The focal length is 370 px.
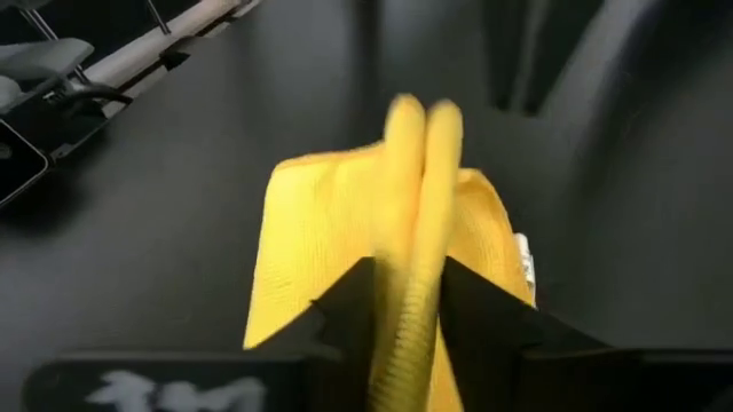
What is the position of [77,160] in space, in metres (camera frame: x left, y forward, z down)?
(0.182, 0.231, -0.029)

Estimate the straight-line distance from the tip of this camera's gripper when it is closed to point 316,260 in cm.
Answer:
4.4

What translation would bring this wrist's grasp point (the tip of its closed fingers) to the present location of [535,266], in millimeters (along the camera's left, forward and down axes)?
(-61, 50, 7)

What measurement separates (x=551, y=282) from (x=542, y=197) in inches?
1.77

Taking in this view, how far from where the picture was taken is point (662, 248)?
157 millimetres

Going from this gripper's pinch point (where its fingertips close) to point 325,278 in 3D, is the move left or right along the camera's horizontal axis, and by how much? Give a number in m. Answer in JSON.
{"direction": "left", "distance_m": 0.026}

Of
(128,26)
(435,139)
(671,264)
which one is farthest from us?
(128,26)

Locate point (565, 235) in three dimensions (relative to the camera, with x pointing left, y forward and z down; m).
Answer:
(-0.088, 0.166, 0.012)

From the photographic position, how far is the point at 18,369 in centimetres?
15.4

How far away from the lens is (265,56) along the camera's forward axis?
28.2 cm

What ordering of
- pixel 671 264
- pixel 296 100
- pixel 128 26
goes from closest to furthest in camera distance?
pixel 671 264 → pixel 296 100 → pixel 128 26

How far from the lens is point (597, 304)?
0.479 feet

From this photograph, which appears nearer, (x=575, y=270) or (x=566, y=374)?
(x=566, y=374)

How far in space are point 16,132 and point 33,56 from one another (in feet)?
2.13

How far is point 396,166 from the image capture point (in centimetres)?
11.5

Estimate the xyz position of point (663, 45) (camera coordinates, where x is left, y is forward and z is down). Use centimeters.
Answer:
(-19.4, 24.2, -10.7)

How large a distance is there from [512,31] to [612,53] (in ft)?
0.67

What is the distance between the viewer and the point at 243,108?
24.6 cm

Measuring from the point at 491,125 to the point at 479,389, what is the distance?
0.555ft

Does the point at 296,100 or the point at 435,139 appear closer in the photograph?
the point at 435,139

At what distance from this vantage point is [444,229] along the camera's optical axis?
0.335 ft

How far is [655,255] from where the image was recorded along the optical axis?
0.16m

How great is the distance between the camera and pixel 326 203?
154 millimetres

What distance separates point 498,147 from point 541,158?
22 mm

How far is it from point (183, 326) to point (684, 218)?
0.23 m

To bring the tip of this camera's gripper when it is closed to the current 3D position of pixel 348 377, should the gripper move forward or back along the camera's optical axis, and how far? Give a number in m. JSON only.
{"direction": "back", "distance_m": 0.051}

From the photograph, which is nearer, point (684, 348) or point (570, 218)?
point (684, 348)
